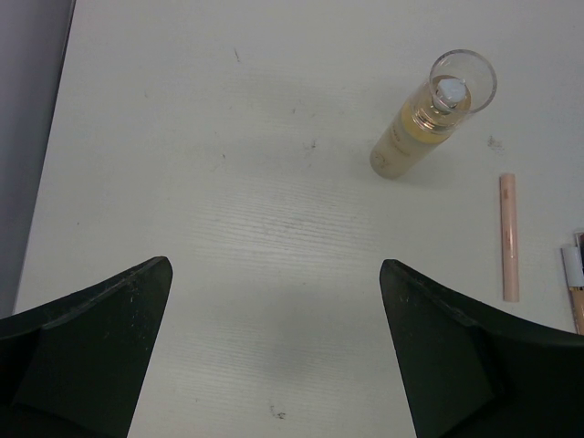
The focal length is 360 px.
> Estimate the distance between the camera and the surface at [489, 310]. Reply in plain English.
From the viewpoint of this photo, the surface at [489, 310] is 89 millimetres away.
> What's the depth to the surface at [455, 86]? Reply in plain English.
The photo places the surface at [455, 86] at a depth of 220 millimetres.
> How far does the camera sit from the surface at [106, 68]? Reply in plain English.
The camera sees the surface at [106, 68] at a depth of 393 millimetres.
> Is the surface at [136, 329] more in the foreground than the surface at [338, 328]? Write 1 for yes and 0 for no.
1
> Does the gap between the lens and the surface at [537, 70] exceed 200 millimetres? Write 1 for yes and 0 for no.
1
> Would you say the surface at [312, 135] lies more than 230 millimetres from where the camera is? Write 1 for yes and 0 for no.
1
